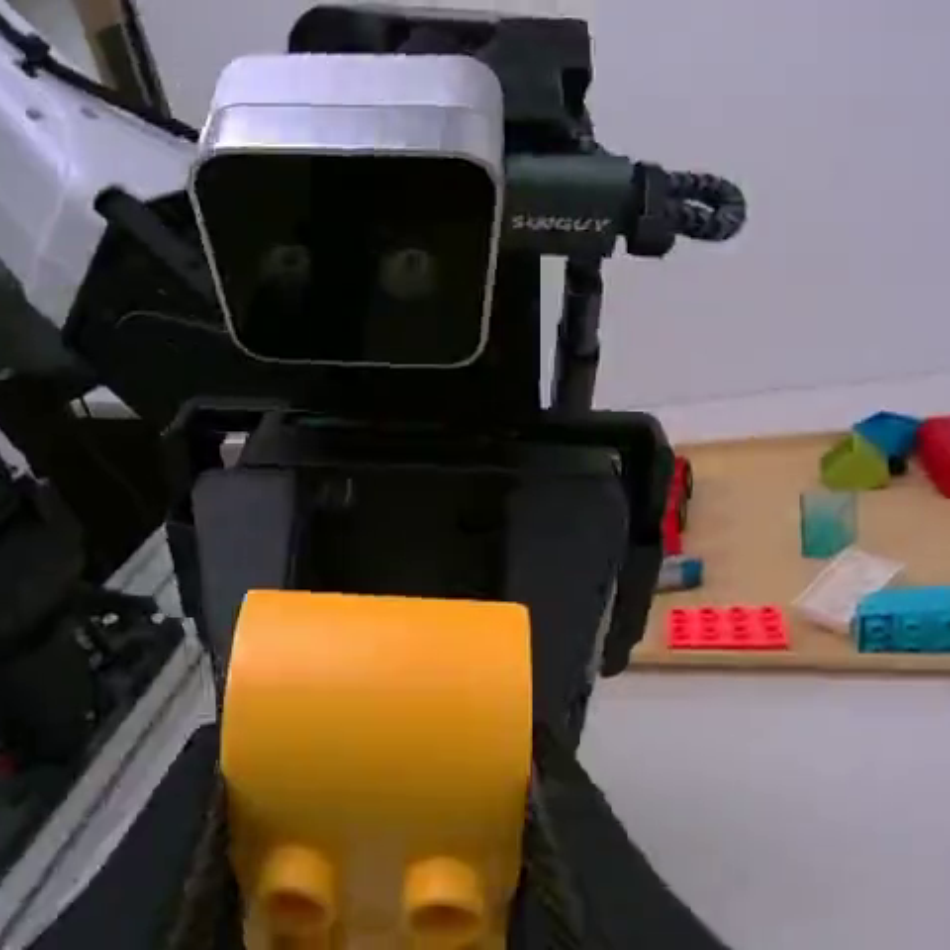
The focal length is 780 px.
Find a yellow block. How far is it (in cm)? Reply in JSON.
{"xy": [379, 695], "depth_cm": 8.1}
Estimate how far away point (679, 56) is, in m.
0.623
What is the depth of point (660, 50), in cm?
62.4
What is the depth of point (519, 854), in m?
0.081
